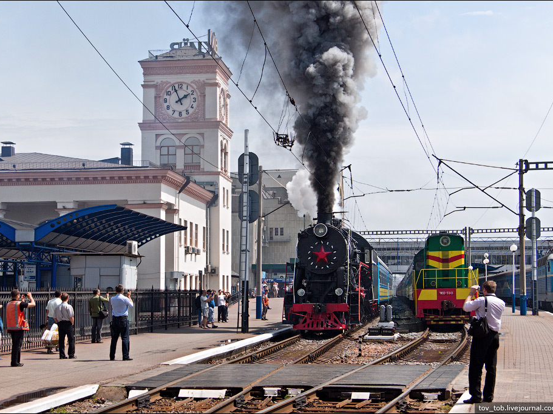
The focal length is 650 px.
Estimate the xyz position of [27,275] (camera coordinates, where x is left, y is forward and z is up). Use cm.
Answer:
(883, 2312, -243)

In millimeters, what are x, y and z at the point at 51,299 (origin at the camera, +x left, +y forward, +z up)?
(5521, 15965, -2262)

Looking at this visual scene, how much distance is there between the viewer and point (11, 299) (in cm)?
1374

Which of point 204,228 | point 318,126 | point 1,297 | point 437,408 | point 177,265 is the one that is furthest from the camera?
point 204,228

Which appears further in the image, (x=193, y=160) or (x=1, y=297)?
(x=193, y=160)

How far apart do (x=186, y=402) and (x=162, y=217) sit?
1328 inches

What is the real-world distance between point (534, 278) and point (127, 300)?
23.1m

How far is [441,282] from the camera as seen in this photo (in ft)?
72.9

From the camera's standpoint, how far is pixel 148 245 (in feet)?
144

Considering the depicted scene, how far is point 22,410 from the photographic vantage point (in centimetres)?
845

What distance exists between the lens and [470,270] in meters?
21.7

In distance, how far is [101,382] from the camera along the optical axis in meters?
11.0

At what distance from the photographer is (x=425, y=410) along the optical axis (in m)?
8.76

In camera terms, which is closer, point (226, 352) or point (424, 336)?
point (226, 352)

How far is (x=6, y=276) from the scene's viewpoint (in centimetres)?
3004

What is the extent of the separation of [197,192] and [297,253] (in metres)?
31.2

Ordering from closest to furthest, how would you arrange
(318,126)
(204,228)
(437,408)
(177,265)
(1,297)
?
(437,408)
(1,297)
(318,126)
(177,265)
(204,228)

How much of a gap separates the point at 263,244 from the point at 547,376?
64.9 meters

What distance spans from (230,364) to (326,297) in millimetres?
6719

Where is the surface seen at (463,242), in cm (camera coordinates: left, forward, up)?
(-661, 2280, -127)

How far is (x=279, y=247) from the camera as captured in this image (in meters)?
77.2

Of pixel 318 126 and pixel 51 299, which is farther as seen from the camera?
pixel 318 126

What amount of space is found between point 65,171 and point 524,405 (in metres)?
13.2
